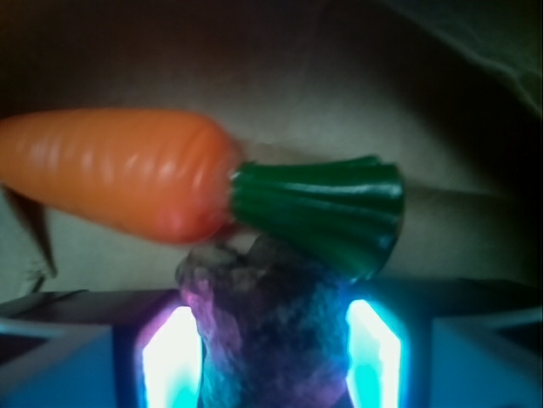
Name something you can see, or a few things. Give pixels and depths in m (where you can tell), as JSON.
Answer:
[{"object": "carrot", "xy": [127, 174], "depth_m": 0.047}, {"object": "rock", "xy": [270, 327]}]

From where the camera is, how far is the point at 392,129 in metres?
0.060

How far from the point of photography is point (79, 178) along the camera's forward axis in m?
0.050

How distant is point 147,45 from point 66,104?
2.7 centimetres

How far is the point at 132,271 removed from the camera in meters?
0.072

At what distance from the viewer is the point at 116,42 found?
0.061 meters

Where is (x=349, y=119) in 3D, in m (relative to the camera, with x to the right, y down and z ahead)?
(0.020, -0.019, 0.061)

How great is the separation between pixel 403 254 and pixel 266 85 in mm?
49

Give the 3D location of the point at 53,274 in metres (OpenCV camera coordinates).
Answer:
(-0.057, 0.018, 0.074)

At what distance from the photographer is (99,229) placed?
0.243ft

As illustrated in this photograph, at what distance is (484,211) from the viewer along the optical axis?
60 mm

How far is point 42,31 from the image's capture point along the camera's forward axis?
0.200 feet

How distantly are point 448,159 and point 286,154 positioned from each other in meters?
0.036

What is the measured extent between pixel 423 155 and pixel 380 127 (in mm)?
12

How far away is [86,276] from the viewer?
0.073 metres
